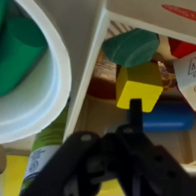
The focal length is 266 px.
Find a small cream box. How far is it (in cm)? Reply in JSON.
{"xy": [135, 0], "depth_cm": 15.4}
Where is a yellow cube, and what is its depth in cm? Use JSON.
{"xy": [139, 92], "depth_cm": 19.4}
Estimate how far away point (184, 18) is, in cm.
15.9
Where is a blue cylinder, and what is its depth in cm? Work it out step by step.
Location: (170, 116)
Edge pixels: (168, 100), (168, 130)
Apparent size = 130 − 100 = 30 px
Actual size ≈ 2.7 cm
Distance = focal length × actual size / apparent size = 266 × 2.7 / 30 = 23.9 cm
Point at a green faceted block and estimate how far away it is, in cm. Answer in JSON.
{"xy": [131, 48], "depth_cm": 17.0}
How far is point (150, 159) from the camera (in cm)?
9.5
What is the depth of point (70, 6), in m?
0.195
